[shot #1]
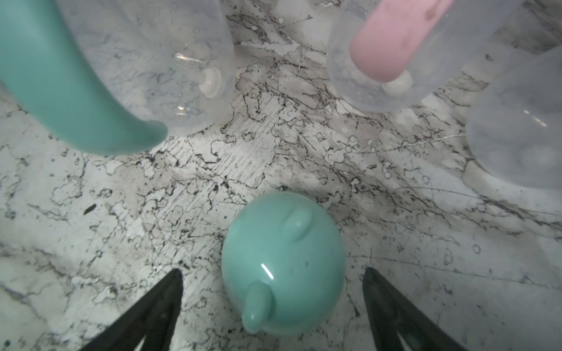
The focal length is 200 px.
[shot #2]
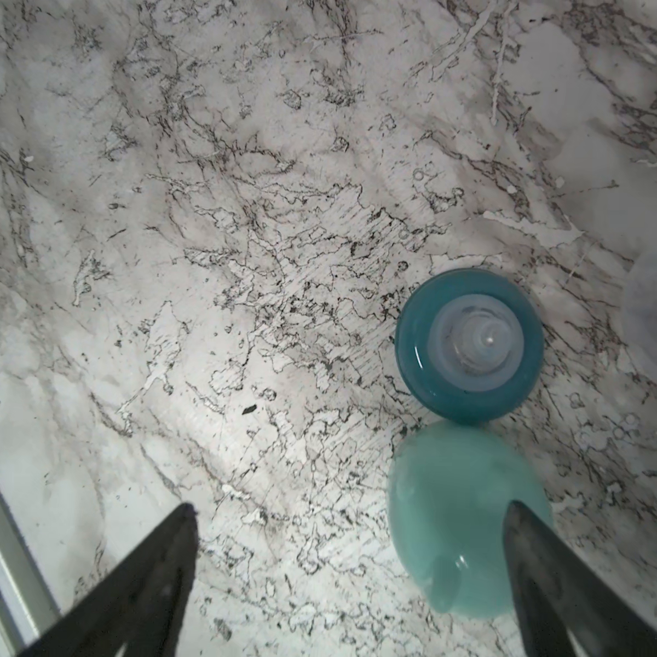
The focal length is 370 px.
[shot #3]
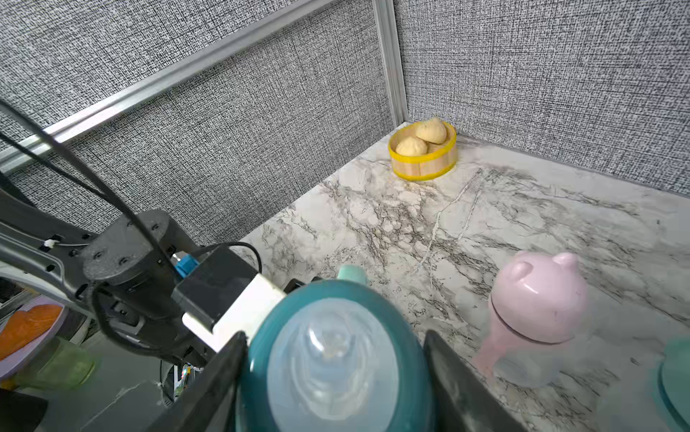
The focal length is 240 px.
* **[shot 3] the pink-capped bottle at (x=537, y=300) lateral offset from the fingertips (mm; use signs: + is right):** 164
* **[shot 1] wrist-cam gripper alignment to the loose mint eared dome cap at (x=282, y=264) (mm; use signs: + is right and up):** 3, 18
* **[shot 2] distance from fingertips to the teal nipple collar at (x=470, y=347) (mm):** 86
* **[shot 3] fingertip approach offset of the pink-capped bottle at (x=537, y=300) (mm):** 85
